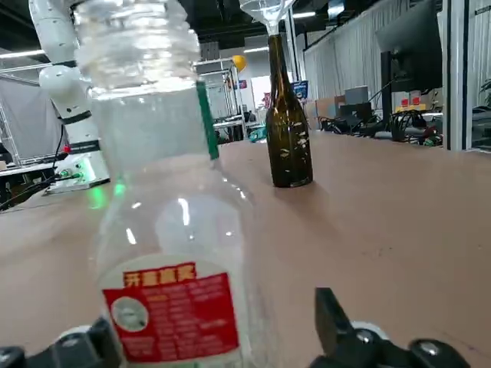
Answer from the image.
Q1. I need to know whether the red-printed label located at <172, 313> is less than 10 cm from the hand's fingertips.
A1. yes

